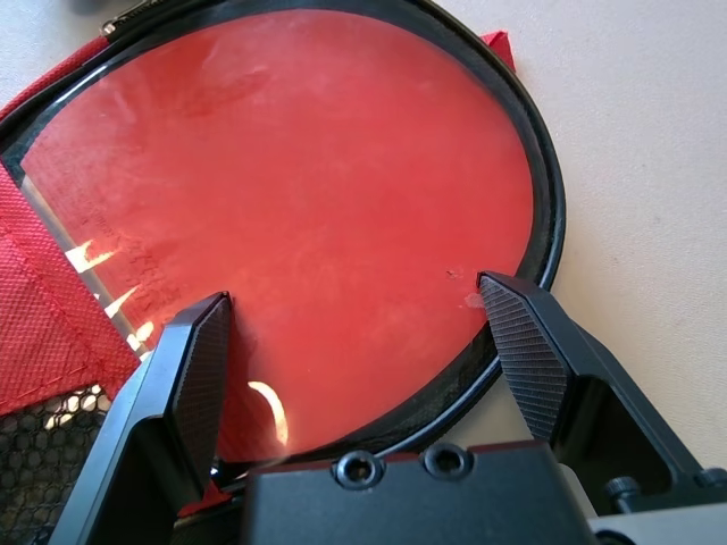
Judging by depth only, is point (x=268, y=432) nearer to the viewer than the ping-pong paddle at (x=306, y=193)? Yes.
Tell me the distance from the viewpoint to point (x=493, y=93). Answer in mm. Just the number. 154
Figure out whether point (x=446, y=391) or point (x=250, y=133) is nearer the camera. point (x=446, y=391)
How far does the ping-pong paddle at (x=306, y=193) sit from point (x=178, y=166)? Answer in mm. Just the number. 41
